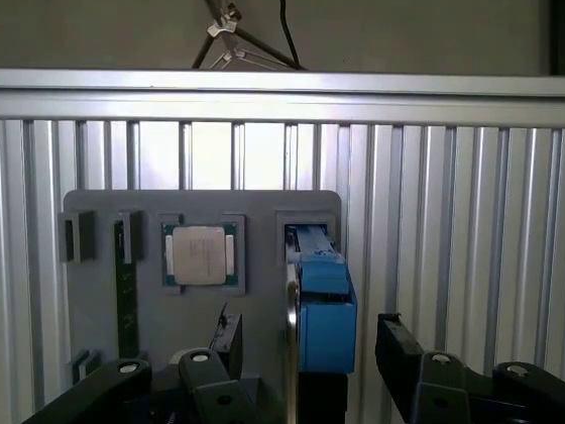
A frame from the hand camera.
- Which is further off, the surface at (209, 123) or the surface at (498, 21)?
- Probably the surface at (498, 21).
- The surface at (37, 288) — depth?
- About 303 mm from the camera.
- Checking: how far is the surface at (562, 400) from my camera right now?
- 95 mm or so.
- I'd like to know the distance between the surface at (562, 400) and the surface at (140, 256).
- About 254 mm apart.
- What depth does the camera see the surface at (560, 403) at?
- 94 mm from the camera.
